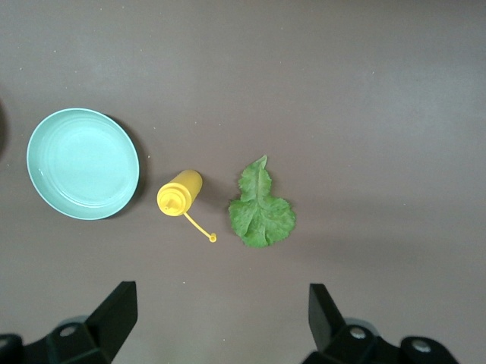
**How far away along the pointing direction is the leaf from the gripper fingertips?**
37.3 cm.

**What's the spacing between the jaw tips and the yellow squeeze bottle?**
24.5 cm.

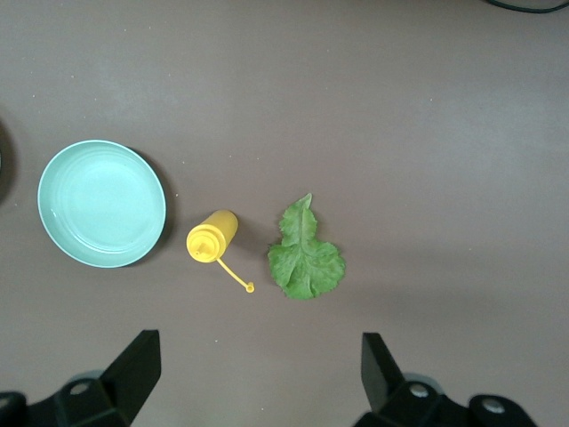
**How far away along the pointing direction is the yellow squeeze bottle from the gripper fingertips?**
24.2 cm.

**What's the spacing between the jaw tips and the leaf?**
39.1 cm.

